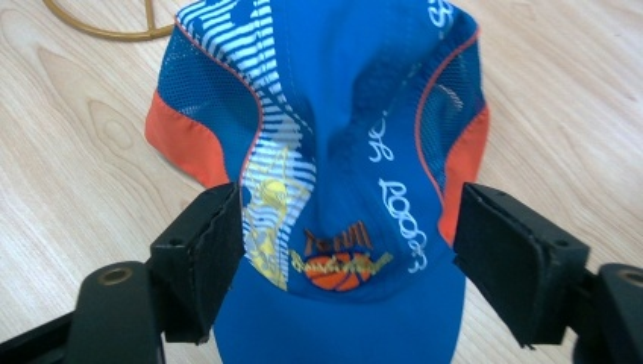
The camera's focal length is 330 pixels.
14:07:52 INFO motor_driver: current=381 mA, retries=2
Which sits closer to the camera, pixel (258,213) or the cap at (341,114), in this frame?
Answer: the cap at (341,114)
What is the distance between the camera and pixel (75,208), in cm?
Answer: 20.5 centimetres
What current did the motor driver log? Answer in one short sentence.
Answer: The motor driver logged a current of 381 mA.
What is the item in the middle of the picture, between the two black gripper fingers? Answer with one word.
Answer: Cap
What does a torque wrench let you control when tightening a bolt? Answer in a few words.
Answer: How much torque is applied
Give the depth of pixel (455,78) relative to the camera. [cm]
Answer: 14.8 centimetres
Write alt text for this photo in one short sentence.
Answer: A blue and orange cap with a basketball design lies on a pale wood-grain surface between two black gripper fingers.
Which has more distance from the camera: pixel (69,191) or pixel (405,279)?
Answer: pixel (69,191)
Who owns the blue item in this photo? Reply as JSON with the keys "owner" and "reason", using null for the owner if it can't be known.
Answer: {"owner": null, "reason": "The photo doesn't show who owns it."}
